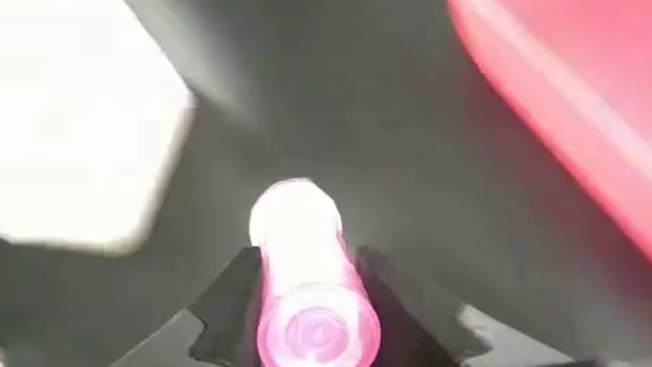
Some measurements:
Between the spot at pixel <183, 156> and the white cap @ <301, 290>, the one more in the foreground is the white cap @ <301, 290>.
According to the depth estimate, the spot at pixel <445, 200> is 22.3 centimetres from the camera.
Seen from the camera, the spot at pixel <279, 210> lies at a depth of 11.4 centimetres.
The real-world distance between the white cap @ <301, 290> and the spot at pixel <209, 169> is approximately 19.6 centimetres.
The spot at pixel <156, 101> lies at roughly 28.7 centimetres from the camera.
